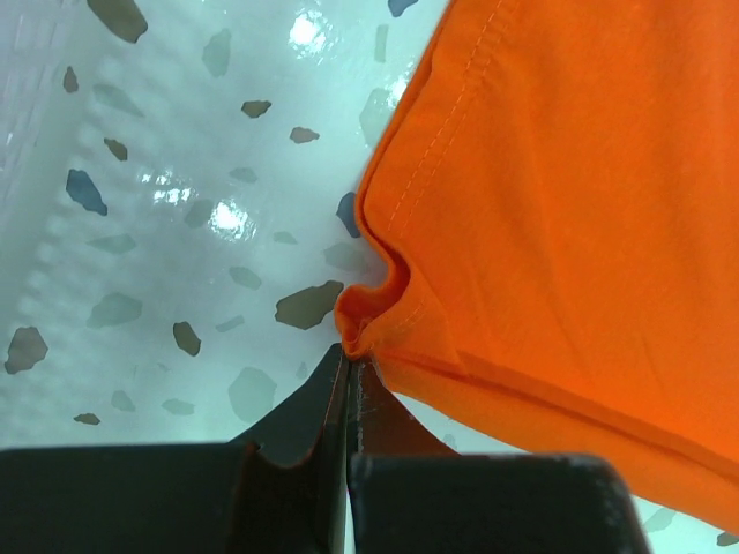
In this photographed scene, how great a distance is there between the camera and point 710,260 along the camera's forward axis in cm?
18.0

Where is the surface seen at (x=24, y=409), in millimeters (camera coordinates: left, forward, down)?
(129, 163, 47)

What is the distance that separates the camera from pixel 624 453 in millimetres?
209

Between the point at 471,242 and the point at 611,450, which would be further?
the point at 611,450

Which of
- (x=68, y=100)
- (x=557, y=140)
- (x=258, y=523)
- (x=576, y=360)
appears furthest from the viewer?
(x=576, y=360)

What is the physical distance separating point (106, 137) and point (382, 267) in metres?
0.097

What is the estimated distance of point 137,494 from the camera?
31 millimetres

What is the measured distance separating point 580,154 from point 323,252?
3.96 inches

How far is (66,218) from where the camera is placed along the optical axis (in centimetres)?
14.4

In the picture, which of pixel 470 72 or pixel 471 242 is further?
pixel 471 242

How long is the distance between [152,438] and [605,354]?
188mm

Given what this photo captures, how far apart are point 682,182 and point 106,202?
206 mm

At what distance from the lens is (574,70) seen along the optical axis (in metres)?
0.153

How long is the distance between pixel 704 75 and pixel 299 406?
0.175m

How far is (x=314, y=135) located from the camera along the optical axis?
143mm

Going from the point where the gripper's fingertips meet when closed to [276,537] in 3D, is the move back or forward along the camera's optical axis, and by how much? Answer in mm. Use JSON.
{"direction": "back", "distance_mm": 101}

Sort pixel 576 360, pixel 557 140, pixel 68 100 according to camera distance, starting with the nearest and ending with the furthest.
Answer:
pixel 68 100 → pixel 557 140 → pixel 576 360

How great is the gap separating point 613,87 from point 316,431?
15.4cm

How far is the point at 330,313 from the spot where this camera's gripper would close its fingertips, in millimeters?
21

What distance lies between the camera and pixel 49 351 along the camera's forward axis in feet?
0.516

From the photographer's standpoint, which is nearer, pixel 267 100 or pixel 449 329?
pixel 267 100

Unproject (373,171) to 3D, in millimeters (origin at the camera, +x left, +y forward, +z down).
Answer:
(1, 149, -36)

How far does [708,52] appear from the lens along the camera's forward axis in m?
0.151

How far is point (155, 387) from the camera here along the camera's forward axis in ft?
0.544

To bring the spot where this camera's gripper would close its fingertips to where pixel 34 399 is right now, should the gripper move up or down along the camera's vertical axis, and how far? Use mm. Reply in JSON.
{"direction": "down", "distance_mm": 19}

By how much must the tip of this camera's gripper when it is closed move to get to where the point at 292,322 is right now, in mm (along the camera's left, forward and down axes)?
(22, 15, -9)

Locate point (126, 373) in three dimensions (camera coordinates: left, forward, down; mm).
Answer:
(91, 163, 34)
